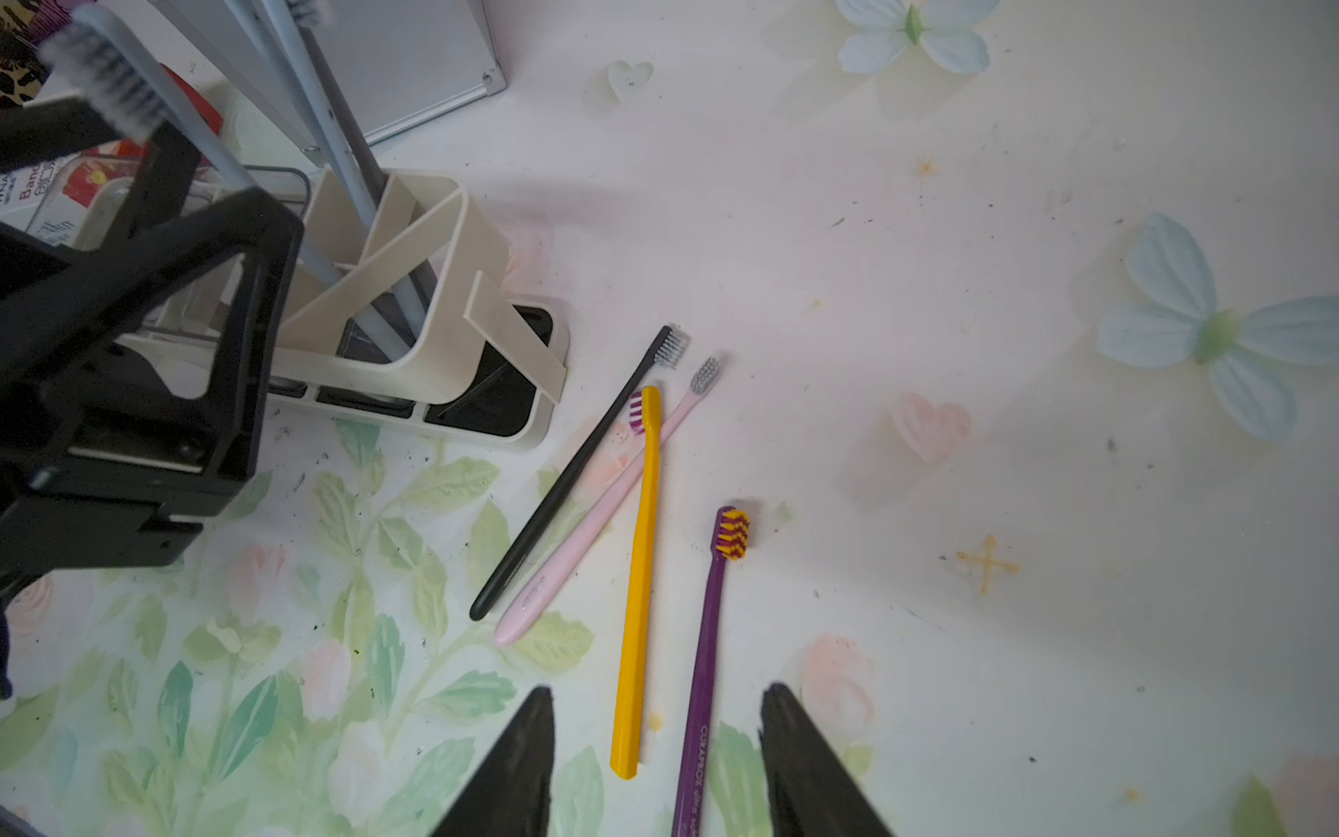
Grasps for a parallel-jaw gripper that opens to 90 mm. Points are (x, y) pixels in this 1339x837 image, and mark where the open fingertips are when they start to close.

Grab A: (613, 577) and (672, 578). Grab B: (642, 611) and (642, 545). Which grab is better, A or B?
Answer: A

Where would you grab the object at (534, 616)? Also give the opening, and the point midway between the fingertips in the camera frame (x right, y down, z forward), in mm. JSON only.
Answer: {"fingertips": [[616, 559], [673, 562]], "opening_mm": 30, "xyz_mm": [-6, 61, 248]}

